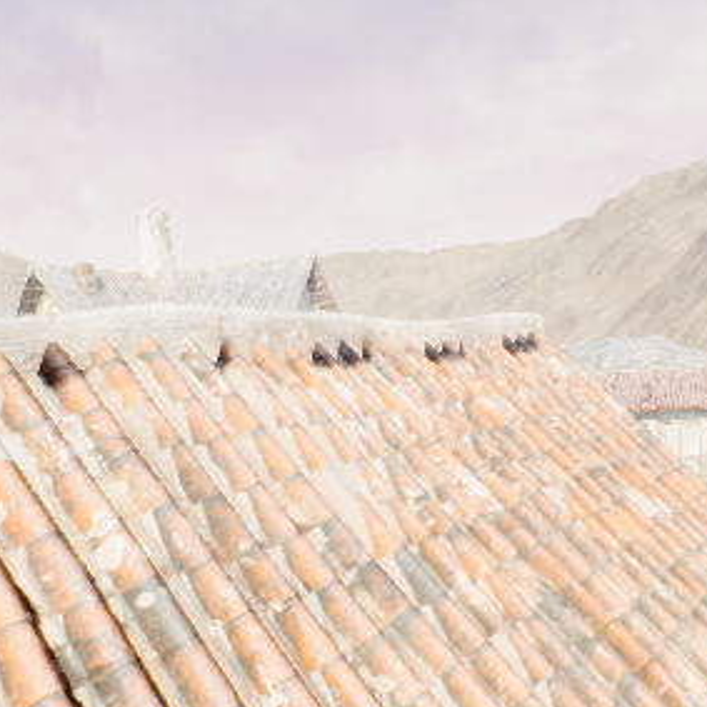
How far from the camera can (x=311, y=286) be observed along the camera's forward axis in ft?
102

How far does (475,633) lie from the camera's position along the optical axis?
2624 millimetres

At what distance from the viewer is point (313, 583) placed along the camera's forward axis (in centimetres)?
251

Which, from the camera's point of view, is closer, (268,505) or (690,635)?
(268,505)

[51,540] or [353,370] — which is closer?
[51,540]

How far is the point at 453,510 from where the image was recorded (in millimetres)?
3265

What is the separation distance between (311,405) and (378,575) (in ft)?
2.87

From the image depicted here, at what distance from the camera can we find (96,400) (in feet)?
8.61

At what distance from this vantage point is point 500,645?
2712mm

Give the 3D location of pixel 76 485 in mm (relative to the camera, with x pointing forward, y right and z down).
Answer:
(2317, -773, 388)

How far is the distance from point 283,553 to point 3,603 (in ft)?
2.93

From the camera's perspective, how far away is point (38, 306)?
1158 inches

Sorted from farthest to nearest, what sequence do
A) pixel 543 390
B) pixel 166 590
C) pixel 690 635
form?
pixel 543 390 → pixel 690 635 → pixel 166 590

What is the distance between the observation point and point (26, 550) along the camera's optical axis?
6.87ft

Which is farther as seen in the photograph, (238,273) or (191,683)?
(238,273)

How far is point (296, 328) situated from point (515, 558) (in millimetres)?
1411

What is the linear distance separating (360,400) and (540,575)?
109 cm

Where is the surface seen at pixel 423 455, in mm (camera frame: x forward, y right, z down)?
(3409, 312, 457)

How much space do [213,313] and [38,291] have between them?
27.8 m

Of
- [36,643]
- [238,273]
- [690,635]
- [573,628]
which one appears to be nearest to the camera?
[36,643]

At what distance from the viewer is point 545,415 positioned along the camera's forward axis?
4.56 metres

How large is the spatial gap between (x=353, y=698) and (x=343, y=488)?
2.92 ft

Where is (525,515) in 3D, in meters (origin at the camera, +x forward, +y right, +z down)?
(3.50, 0.79, 0.75)
